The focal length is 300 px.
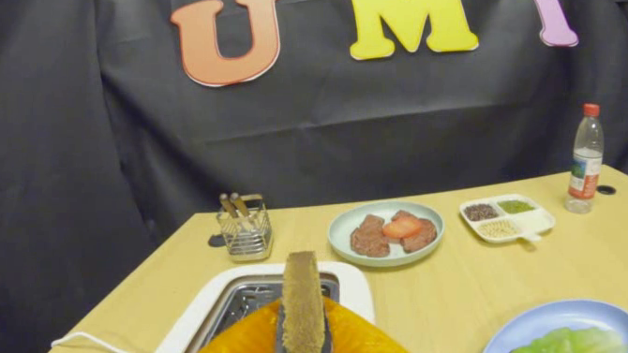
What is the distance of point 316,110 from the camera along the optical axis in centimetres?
75.9

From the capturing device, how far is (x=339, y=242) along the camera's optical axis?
529mm

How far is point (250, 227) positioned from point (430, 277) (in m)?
0.305

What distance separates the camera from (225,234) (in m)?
0.500

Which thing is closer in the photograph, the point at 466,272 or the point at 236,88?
the point at 466,272

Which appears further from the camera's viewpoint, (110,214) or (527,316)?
(110,214)

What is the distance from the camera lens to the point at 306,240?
584 millimetres

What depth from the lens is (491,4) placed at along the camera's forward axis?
2.004 feet

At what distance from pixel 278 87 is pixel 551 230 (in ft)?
2.366

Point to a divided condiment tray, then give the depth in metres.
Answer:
[507, 217], 0.469 metres

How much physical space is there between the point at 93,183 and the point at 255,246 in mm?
524

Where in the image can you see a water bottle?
[586,161]

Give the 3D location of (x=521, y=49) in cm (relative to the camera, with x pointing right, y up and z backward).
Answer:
(60.4, 41.6, -64.1)

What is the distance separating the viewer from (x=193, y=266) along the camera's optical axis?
526mm

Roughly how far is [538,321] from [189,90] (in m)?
0.914

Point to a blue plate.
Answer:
(583,313)

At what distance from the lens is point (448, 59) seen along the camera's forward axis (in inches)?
27.10

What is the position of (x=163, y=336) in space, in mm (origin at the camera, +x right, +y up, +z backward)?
(-209, -260, -324)

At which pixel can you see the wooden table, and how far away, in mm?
[456, 291], 340 mm

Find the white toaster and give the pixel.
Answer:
(201, 316)

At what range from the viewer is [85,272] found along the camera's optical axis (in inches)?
23.03

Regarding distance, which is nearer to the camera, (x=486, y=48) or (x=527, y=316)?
(x=527, y=316)
